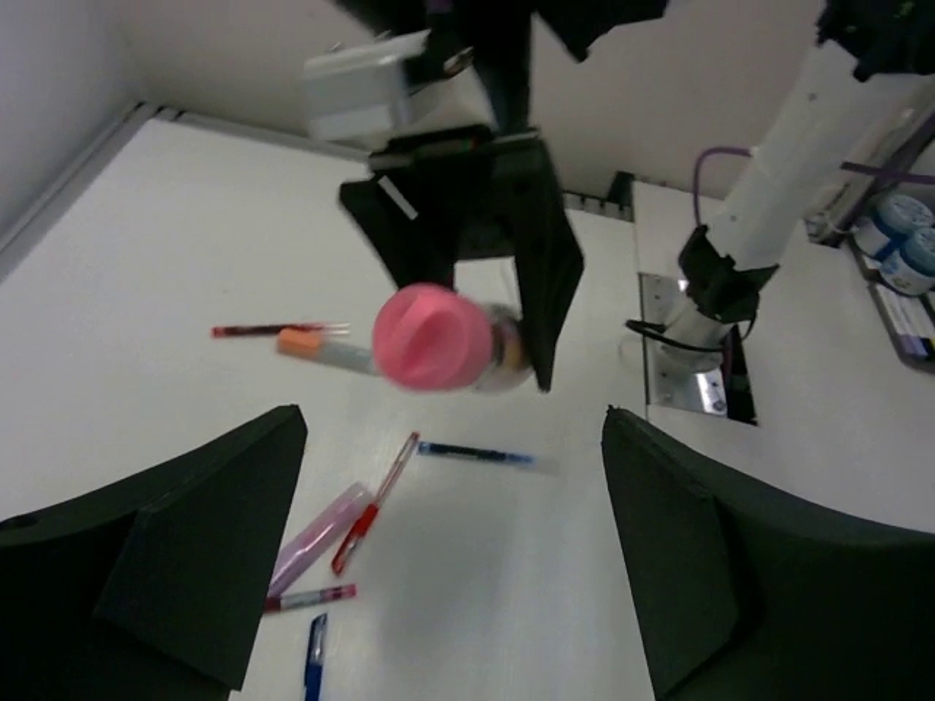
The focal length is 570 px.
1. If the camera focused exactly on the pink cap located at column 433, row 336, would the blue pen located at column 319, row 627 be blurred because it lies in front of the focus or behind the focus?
Behind the focus
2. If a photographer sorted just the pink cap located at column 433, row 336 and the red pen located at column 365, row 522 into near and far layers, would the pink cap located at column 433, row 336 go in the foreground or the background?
The foreground
